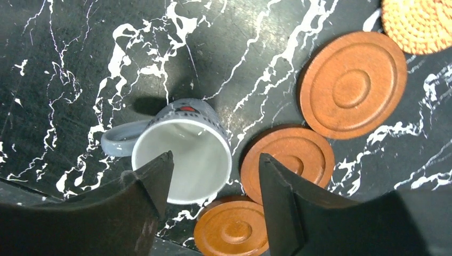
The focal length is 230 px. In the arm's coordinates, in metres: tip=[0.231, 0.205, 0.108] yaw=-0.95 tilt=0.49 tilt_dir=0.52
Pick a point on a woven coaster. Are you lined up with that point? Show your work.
Woven coaster: pixel (416, 20)
Spot straight below the gripper: (212, 111)
Offset right in the picture ≈ 0.191 m
Offset up in the picture ≈ 0.087 m
Picture right, in the arm's axes = (cos(yaw), sin(yaw)) = (cos(-0.95), sin(-0.95)) = (0.582, -0.813)
Picture up, in the arm's axes = (-sin(yaw), cos(yaw)) = (0.813, 0.582)
Move = offset right × picture right + offset up × picture up = 0.191 × (0.582, -0.813) + 0.087 × (0.813, 0.582) = (0.182, -0.105) m
Target = tip + move = (0.231, 0.205) + (0.182, -0.105) = (0.413, 0.100) m
Distance to move = √(0.182² + (-0.105)²) = 0.210 m
Lined up (within 0.02 m)? 0.210 ≥ 0.02, so no
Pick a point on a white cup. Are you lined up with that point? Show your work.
White cup: pixel (184, 130)
Spot straight below the gripper: (212, 111)
Offset right in the picture ≈ -0.028 m
Offset up in the picture ≈ -0.015 m
Picture right, in the arm's axes = (cos(yaw), sin(yaw)) = (cos(-0.95), sin(-0.95)) = (0.582, -0.813)
Picture up, in the arm's axes = (-sin(yaw), cos(yaw)) = (0.813, 0.582)
Move = offset right × picture right + offset up × picture up = -0.028 × (0.582, -0.813) + (-0.015) × (0.813, 0.582) = (-0.028, 0.014) m
Target = tip + move = (0.231, 0.205) + (-0.028, 0.014) = (0.203, 0.219) m
Distance to move = √((-0.028)² + 0.014²) = 0.031 m
Lined up (within 0.02 m)? 0.031 ≥ 0.02, so no
